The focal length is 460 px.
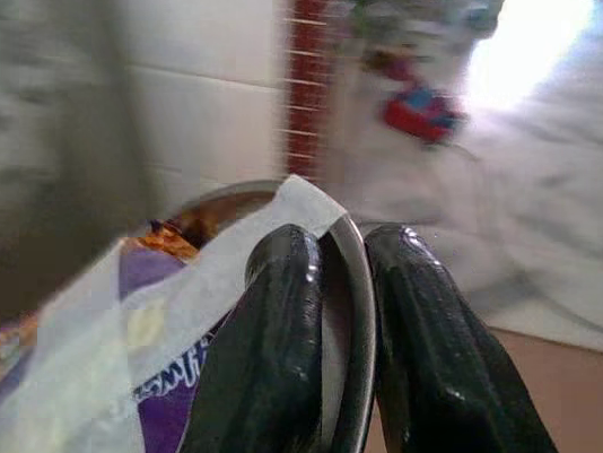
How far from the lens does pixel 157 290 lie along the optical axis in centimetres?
13.6

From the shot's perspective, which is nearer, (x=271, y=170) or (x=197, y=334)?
(x=197, y=334)

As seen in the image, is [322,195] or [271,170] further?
[271,170]

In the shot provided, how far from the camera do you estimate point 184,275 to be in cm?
13.5

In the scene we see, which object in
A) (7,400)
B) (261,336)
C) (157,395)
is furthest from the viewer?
(7,400)

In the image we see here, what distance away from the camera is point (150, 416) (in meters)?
0.105

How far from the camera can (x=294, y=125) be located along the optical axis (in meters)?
0.822

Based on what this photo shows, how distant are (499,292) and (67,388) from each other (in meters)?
1.075

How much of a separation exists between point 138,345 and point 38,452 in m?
0.032

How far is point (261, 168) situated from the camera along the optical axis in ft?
2.972

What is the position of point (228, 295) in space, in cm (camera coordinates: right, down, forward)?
(-1.9, 1.8, 11.9)

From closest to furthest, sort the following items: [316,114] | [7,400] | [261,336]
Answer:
[261,336] → [7,400] → [316,114]

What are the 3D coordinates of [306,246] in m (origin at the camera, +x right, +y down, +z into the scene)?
(0.001, 0.004, 0.084)

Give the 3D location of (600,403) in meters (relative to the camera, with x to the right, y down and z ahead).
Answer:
(0.572, 0.339, 0.866)

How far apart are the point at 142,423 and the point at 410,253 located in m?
0.072

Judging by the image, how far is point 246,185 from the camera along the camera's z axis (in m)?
0.158

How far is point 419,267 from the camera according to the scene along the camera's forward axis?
7.5 centimetres

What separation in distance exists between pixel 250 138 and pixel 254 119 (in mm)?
43

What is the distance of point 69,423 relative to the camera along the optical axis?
4.47 inches

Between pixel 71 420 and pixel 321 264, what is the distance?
7.8cm

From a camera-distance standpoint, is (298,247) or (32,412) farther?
(32,412)

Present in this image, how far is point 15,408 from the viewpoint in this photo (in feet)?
0.428
